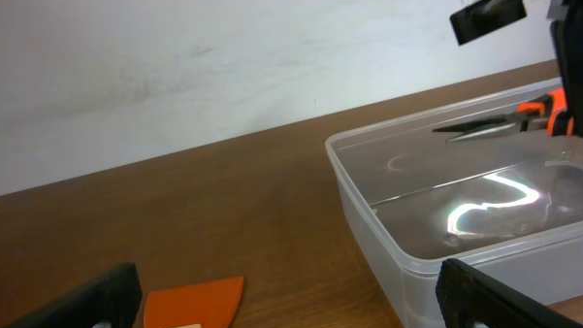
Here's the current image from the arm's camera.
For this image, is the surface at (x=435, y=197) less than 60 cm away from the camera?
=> yes
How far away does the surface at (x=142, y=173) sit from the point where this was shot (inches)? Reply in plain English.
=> The depth of the surface at (x=142, y=173) is 22.3 in.
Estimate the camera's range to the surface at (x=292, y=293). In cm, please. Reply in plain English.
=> The surface at (x=292, y=293) appears at a camera distance of 29.1 cm.
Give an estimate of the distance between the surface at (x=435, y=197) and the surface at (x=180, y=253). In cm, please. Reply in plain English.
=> The Euclidean distance from the surface at (x=435, y=197) to the surface at (x=180, y=253) measures 30.3 cm.
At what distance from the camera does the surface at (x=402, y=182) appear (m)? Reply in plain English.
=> Relative to the camera, the surface at (x=402, y=182) sits at a depth of 0.364 m.
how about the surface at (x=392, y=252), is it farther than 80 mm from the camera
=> yes
